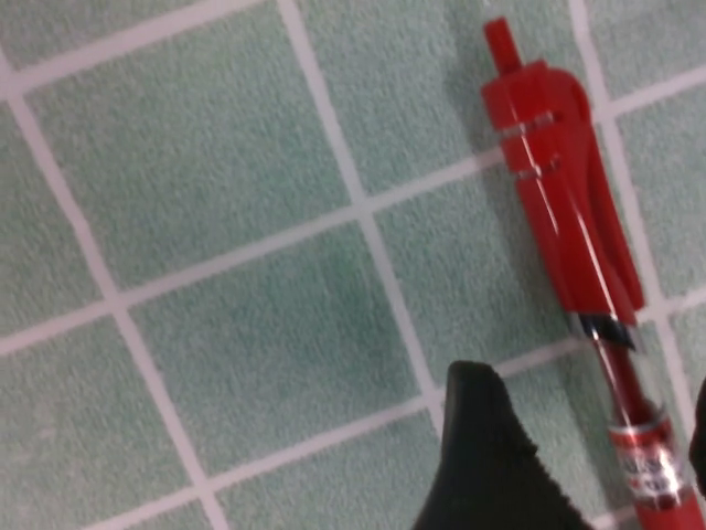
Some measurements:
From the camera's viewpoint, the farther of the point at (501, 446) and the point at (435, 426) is the point at (435, 426).
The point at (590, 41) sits 4.5 in from the camera.
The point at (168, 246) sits 4.5 in from the camera.
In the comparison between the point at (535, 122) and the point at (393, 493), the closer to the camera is the point at (535, 122).
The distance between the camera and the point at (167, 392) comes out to 4.7 in.
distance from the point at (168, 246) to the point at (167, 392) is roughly 1.0 in
